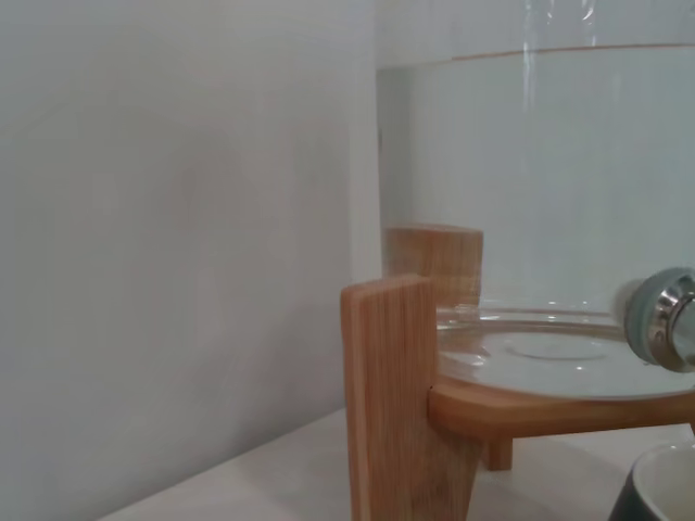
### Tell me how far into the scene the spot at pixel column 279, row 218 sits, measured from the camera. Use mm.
Around 412 mm.

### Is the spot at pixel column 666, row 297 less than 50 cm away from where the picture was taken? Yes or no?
Yes.

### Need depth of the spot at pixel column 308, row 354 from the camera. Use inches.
Around 18 in.

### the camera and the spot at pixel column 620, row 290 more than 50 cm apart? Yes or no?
No.

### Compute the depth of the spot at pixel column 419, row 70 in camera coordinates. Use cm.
Around 24 cm.

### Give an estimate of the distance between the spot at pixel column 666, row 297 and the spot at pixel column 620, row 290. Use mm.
Around 17 mm.

